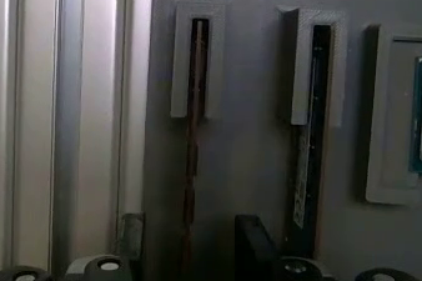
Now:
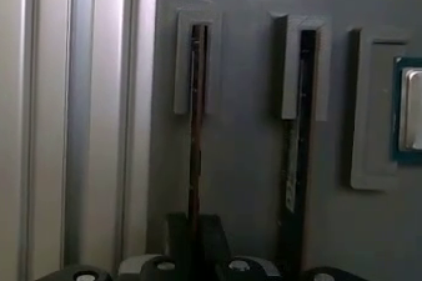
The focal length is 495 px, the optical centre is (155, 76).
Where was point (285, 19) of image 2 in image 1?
[295, 13]
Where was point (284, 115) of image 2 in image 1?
[293, 120]
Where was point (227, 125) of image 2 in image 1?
[230, 130]
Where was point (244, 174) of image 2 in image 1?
[247, 184]
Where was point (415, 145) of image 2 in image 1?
out of view
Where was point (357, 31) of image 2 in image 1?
[375, 28]
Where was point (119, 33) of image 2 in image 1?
[112, 27]
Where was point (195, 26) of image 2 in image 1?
[195, 20]
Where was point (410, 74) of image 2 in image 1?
out of view
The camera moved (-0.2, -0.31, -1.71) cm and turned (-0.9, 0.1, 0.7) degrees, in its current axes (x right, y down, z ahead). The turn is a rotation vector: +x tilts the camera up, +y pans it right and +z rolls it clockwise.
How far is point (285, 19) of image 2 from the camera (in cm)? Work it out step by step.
Match in image 1: (295, 13)
Lens distortion: small
Without the rotation = (295, 13) rotated by (0.9, -0.1, -0.7) degrees = (294, 3)
Parallax in y = 3 - 19 = -16 px
Pixels from centre = 3 - 76 = -73 px
Depth = (focal length * move down - pixels from centre * move ahead) / parallax = (495 * (-0.31) - (-73) * (-1.71)) / (-16) = (-153.45 - 124.83) / (-16) = -278.28 / (-16) = 17.4 cm
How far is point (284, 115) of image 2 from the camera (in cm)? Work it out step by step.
Match in image 1: (293, 120)
Lens distortion: small
Without the rotation = (293, 120) rotated by (0.9, -0.1, -0.7) degrees = (292, 110)
Parallax in x = 292 - 284 = 8 px, too small to triangulate
Estimated depth ~ 16.6 cm
